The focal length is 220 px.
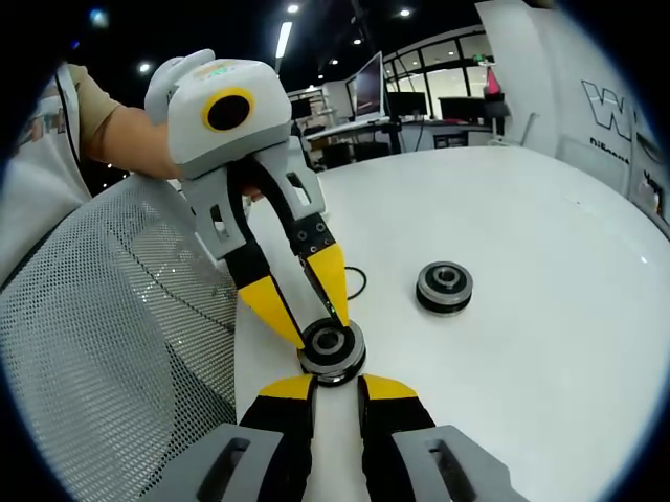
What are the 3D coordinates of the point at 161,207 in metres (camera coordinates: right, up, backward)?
(-0.205, 0.068, -0.193)

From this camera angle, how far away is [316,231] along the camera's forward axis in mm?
124

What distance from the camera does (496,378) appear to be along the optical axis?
95mm

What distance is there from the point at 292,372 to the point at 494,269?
0.611 feet

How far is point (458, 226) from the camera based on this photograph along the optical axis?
8.91 inches

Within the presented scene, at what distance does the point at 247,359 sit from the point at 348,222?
0.202 m

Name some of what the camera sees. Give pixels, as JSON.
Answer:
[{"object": "black rubber ring", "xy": [359, 296]}]

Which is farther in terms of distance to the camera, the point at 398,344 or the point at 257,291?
the point at 398,344

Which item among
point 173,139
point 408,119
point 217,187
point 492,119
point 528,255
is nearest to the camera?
point 173,139

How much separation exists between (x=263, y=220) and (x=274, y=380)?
284 mm

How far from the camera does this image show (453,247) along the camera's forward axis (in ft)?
0.651

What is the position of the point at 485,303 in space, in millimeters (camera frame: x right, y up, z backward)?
(112, -29, -140)

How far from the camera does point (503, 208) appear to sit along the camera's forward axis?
0.243 metres

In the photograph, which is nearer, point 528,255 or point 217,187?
point 217,187

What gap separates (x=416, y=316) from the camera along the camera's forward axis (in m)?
0.149

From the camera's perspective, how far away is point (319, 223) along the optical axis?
124 mm

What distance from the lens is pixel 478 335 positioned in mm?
122

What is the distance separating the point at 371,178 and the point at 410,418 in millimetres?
427
